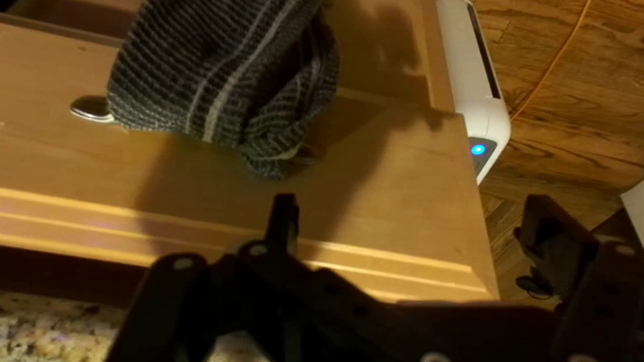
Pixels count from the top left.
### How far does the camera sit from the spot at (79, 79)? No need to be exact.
23cm from the camera.

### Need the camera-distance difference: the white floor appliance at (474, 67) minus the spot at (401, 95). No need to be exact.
37cm more distance.

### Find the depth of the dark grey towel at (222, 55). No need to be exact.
Estimated at 21cm.

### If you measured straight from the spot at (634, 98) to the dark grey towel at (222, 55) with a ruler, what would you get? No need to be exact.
My estimate is 127cm.

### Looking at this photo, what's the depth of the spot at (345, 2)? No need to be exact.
Looks like 43cm.

